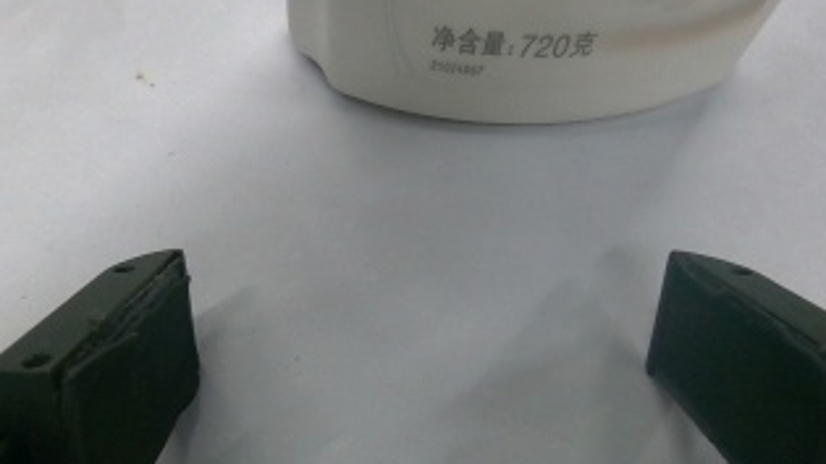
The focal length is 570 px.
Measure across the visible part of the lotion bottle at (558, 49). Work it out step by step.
Actual size ≈ 9.4 cm
Opposite edges: (300, 49), (743, 49)
Size in pixels = 743 - 300 = 443 px
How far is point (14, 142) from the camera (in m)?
0.12
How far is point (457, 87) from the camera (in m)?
0.11
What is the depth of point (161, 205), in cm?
11.6
